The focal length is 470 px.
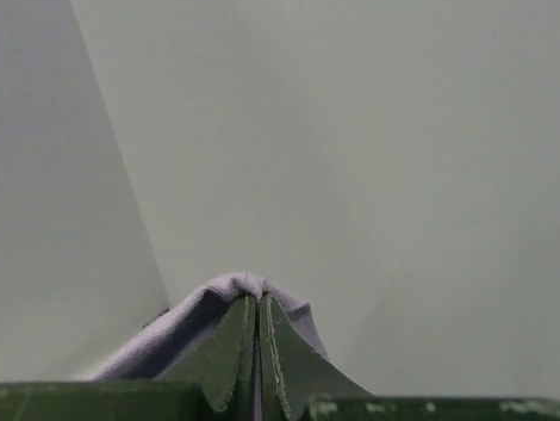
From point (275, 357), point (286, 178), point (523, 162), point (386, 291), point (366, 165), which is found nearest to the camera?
point (275, 357)

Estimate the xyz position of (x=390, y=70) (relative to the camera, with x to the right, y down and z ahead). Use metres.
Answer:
(0.072, -0.091, 0.317)

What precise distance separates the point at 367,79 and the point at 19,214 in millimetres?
565

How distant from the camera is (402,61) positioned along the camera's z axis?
30.7 cm

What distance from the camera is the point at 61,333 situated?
0.793m

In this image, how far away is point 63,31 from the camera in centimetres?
63.1

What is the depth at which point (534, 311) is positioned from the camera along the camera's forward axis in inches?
12.14

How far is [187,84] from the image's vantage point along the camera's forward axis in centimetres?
51.2

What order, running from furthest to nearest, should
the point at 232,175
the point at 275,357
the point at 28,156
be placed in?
the point at 28,156
the point at 232,175
the point at 275,357

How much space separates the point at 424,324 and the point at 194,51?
1.107ft

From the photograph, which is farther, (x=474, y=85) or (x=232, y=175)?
(x=232, y=175)

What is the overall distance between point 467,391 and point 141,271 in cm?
88.8

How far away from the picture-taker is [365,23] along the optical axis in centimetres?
31.5

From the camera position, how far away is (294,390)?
7.1 cm

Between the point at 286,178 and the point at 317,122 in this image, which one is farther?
the point at 286,178

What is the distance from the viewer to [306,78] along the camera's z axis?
375 millimetres

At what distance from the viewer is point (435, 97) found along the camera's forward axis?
0.300 metres

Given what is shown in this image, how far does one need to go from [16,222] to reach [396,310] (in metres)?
0.560

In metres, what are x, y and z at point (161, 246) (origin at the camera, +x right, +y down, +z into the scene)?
(-0.211, 0.064, 0.822)

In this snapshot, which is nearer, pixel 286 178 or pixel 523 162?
pixel 523 162

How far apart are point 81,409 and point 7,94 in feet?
2.262

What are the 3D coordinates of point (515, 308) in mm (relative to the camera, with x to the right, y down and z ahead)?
(159, 66, 318)

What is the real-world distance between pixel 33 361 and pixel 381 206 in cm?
70.0
